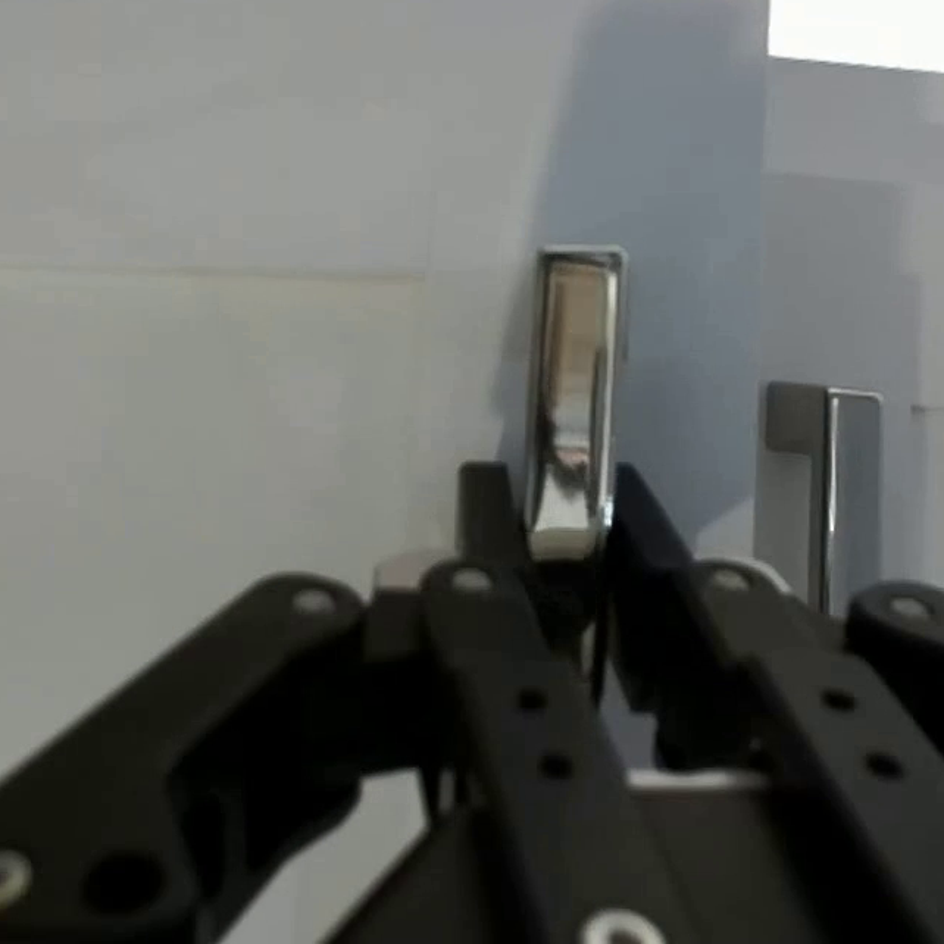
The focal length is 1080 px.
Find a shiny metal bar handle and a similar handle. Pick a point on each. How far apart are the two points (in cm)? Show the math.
Shiny metal bar handle: pixel (574, 393), depth: about 14.8 cm
Similar handle: pixel (846, 488), depth: about 25.4 cm
Offset in the image plane: about 8.9 cm
Depth offset = 25.4 - 14.8 = 10.6 cm
Total distance = sqrt(offset in the image plane^2 + depth offset^2) = sqrt(8.9^2 + 10.6^2) = 13.8 cm
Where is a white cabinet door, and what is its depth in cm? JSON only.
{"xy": [58, 474], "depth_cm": 25.6}
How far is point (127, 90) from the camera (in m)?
0.261
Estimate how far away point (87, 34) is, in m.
0.263
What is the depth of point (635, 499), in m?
0.152
